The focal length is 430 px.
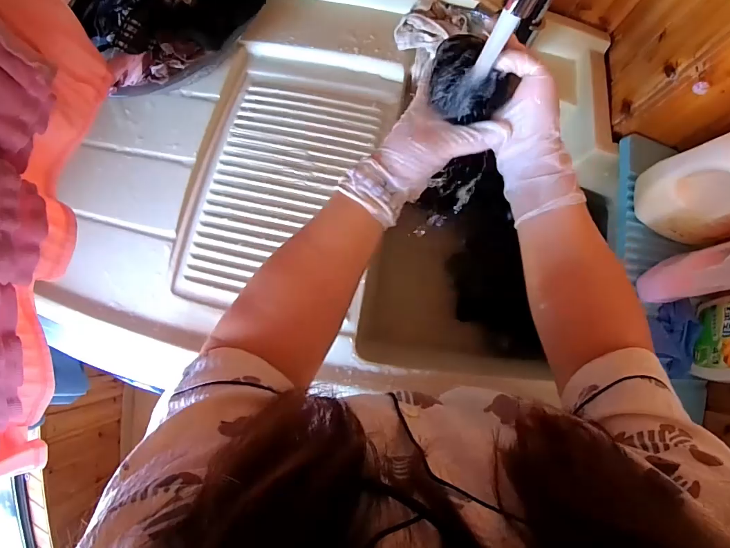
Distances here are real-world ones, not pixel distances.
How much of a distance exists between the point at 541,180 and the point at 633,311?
0.445 ft

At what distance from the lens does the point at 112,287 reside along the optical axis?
49.6 centimetres

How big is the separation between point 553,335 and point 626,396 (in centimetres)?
9.6

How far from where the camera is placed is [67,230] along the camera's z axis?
33.3 cm

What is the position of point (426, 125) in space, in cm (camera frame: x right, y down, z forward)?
(5.2, -12.8, 34.9)

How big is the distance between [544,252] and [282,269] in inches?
8.61

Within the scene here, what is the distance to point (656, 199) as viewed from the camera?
1.362ft

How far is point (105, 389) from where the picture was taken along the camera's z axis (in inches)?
45.27

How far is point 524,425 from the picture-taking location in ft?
0.851

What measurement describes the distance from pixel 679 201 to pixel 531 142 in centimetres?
23.1

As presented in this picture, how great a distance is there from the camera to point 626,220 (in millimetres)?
476

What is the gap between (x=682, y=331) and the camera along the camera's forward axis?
1.434 feet

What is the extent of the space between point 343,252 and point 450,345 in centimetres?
37.0

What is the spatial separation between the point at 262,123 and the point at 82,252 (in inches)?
12.58

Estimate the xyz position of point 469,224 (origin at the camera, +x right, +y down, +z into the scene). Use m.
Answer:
(0.165, -0.077, 0.655)

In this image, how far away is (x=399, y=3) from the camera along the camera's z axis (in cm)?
53.3

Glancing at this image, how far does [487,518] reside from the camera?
17.8 centimetres

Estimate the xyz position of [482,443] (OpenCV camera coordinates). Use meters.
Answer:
(0.073, 0.115, 0.259)
